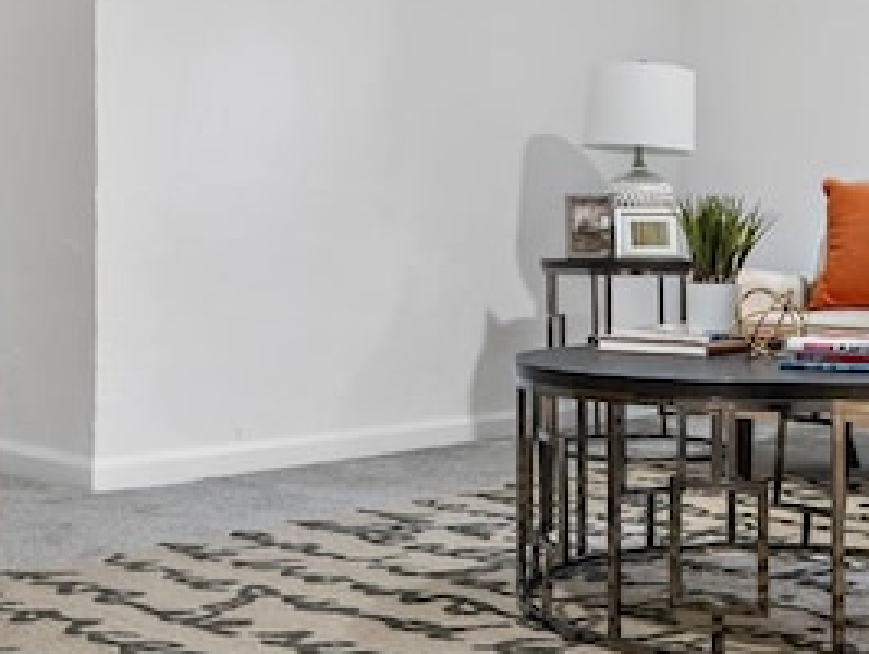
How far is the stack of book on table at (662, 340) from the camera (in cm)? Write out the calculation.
Endpoints: (594, 337), (750, 344)
Actual size ≈ 28.2 cm
Size in the image = √((750 - 594)² + (344 - 337)²) = 156 px
Focal length ≈ 1560 px
Depth = focal length · actual size / size in the image = 1560 · 28.2 / 156 = 282.0 cm
